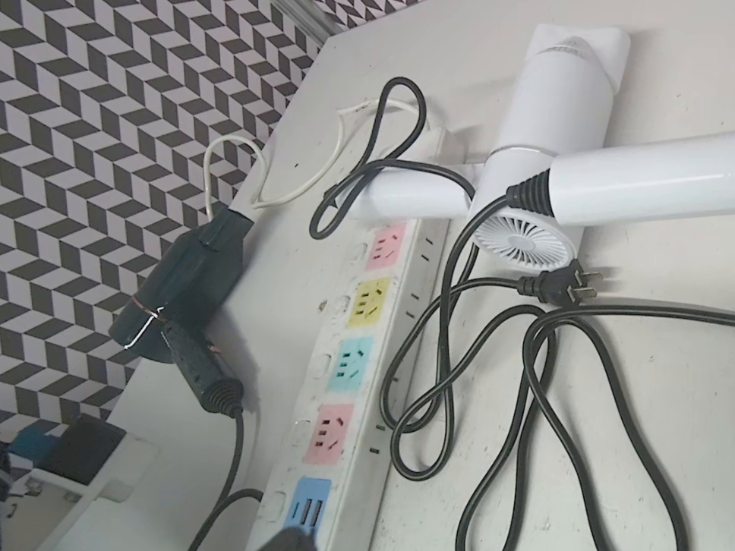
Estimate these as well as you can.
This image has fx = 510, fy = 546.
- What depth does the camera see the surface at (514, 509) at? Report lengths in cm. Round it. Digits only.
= 24
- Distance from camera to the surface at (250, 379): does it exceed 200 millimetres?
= yes
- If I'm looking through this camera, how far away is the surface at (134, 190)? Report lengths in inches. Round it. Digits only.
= 30
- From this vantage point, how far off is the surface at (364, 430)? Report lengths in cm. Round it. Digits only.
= 32
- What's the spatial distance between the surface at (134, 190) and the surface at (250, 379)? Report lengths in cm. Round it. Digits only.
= 38
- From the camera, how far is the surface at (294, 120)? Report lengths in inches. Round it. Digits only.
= 28
